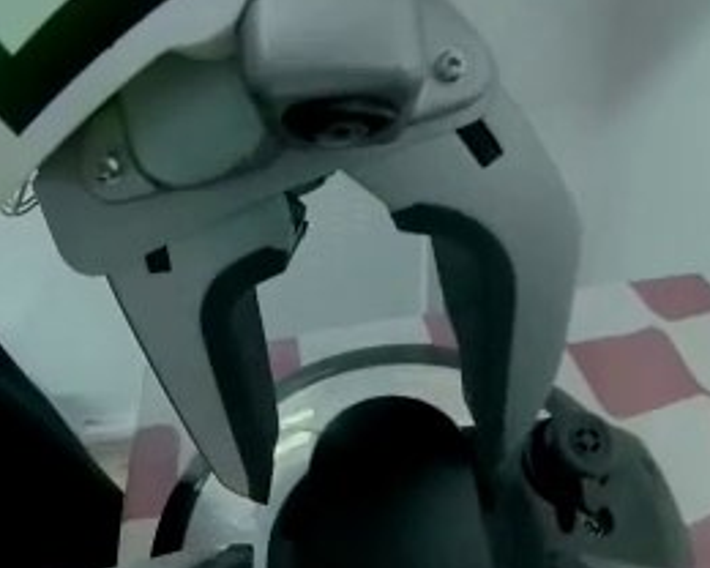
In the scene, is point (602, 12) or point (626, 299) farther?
point (602, 12)

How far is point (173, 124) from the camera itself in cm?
8.3

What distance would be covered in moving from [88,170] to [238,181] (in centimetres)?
3.6

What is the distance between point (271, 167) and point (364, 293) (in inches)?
30.23

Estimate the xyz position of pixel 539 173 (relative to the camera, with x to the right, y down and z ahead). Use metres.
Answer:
(0.048, -0.030, 0.102)

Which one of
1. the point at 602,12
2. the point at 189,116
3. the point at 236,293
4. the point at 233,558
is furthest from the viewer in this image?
the point at 602,12

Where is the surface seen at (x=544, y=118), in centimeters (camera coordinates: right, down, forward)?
(29.6, -27.3, 61.4)

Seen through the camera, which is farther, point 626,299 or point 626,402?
point 626,299

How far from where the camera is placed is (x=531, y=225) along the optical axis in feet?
0.34

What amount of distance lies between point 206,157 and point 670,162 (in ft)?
1.95

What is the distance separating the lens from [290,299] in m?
0.86

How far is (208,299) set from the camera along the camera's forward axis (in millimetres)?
111

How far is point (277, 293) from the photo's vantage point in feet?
2.77

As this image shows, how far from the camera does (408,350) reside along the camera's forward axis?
22.1 centimetres

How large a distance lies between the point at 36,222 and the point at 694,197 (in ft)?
3.37

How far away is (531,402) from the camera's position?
118 mm

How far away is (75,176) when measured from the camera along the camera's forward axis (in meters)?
0.10

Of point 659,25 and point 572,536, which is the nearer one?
point 572,536

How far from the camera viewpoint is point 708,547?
5.60 inches

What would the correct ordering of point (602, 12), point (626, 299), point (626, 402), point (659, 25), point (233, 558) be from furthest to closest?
point (602, 12)
point (659, 25)
point (626, 299)
point (626, 402)
point (233, 558)

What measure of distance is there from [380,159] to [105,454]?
126.1 centimetres

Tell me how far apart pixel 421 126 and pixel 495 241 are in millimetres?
35

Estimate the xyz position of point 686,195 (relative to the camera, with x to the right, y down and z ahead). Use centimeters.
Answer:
(41.7, -13.0, 43.7)
